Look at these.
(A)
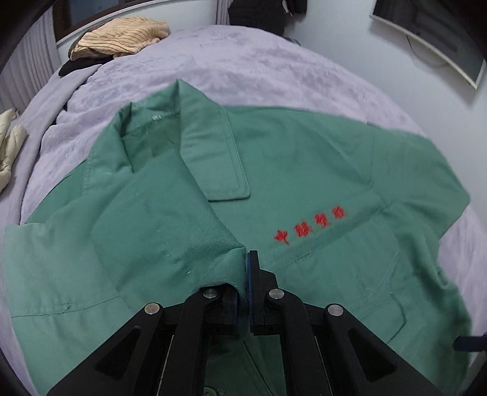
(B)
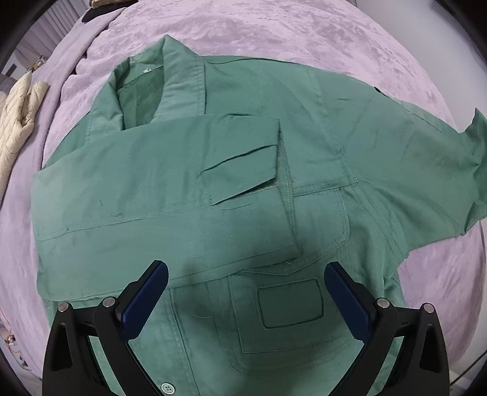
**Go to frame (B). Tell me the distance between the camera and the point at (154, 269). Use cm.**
9.0 centimeters

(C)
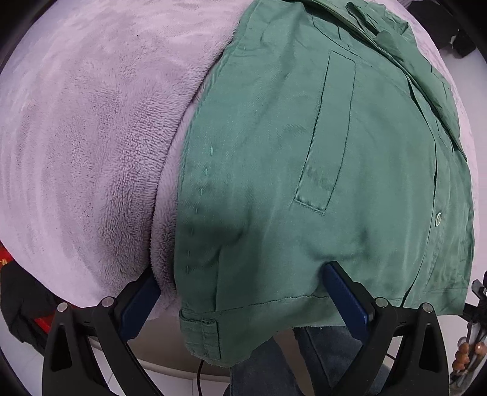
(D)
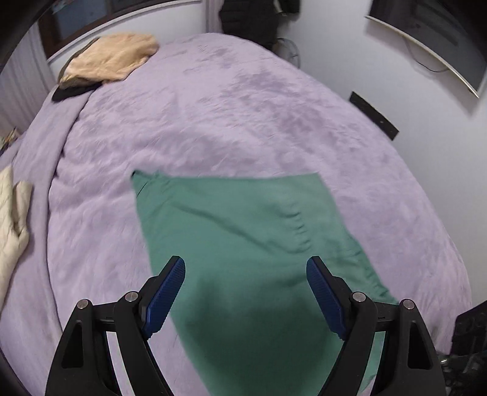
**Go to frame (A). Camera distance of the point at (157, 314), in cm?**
5.5 centimeters

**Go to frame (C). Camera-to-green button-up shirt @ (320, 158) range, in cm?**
9.8 centimeters

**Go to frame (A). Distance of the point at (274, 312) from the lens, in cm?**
6.3 centimeters

